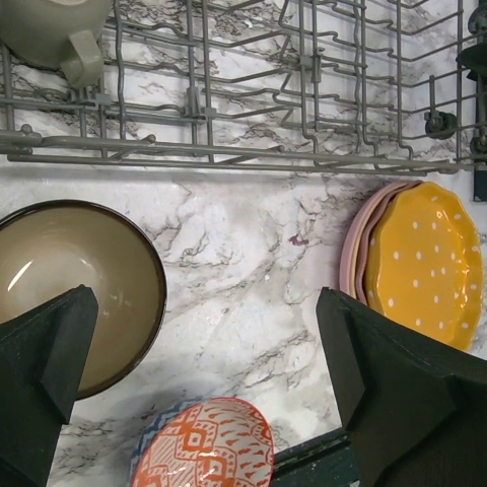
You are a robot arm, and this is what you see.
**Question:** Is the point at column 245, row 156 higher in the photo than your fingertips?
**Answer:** Yes.

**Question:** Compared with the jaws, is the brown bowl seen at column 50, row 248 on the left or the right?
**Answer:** Left, that's it.

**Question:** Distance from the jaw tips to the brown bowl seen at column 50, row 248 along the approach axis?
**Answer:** Still 8 centimetres.

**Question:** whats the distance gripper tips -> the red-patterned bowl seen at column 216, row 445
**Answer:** Roughly 23 centimetres.

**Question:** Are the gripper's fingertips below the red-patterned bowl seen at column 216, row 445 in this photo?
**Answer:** No.

